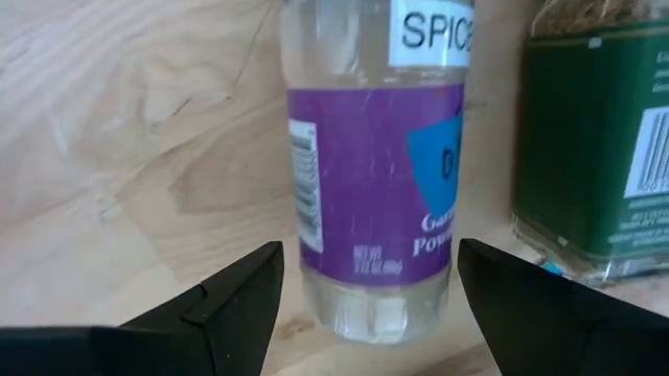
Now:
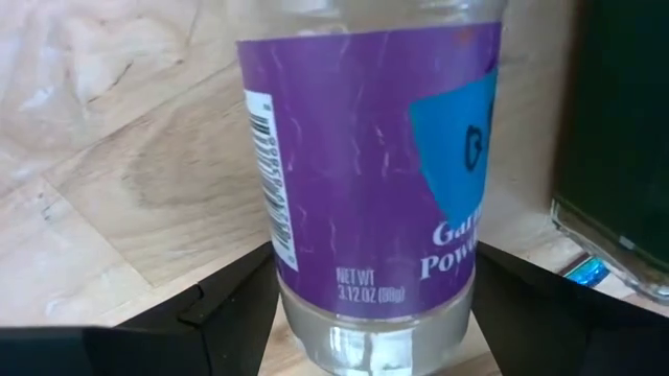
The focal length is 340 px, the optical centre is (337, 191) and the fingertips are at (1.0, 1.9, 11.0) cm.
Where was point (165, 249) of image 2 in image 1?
[196, 249]
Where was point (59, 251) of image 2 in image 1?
[106, 247]
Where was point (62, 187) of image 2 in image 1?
[118, 194]
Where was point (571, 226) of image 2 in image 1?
[526, 233]
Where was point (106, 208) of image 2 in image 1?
[152, 213]
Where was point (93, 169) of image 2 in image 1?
[147, 180]
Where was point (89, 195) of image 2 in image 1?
[140, 202]
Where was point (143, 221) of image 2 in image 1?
[181, 225]
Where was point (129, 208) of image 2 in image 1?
[171, 213]
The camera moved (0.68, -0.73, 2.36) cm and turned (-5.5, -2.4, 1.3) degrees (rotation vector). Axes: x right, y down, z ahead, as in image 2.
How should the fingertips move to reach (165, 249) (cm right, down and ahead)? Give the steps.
In image 1: (196, 249)
Lens distortion: small
Corrected for the turn = (196, 249) rotated by (5.5, 2.4, -1.3) degrees = (215, 218)
Disparity in x = 215 - 165 = 50 px
Pixels from centre = 215 - 337 = -122 px
Depth = (focal length * move right - pixels from centre * move ahead) / disparity = (340 * 0.68 - (-122) * 2.36) / 50 = (231.2 - (-287.92)) / 50 = 519.12 / 50 = 10.4 cm
Right of the camera = (x - centre x) * depth / focal length = (165 - 337) * 10.4 / 340 = -5.3 cm
Down from the camera = (y - centre y) * depth / focal length = (249 - 191) * 10.4 / 340 = 1.8 cm
Offset = (right, down, depth) - fingertips = (-5.3, 1.8, 10.4) - (1.0, 1.9, 11.0) = (-6.3, -0.1, -0.6) cm
Between the fingers? no
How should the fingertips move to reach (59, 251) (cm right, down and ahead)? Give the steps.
In image 1: (106, 247)
Lens distortion: small
Corrected for the turn = (106, 247) rotated by (5.5, 2.4, -1.3) degrees = (130, 218)
Disparity in x = 130 - 59 = 71 px
Pixels from centre = 130 - 337 = -207 px
Depth = (focal length * move right - pixels from centre * move ahead) / disparity = (340 * 0.68 - (-207) * 2.36) / 71 = (231.2 - (-488.52)) / 71 = 719.72 / 71 = 10.1 cm
Right of the camera = (x - centre x) * depth / focal length = (59 - 337) * 10.1 / 340 = -8.3 cm
Down from the camera = (y - centre y) * depth / focal length = (251 - 191) * 10.1 / 340 = 1.8 cm
Offset = (right, down, depth) - fingertips = (-8.3, 1.8, 10.1) - (1.0, 1.9, 11.0) = (-9.3, -0.1, -0.9) cm
Between the fingers? no
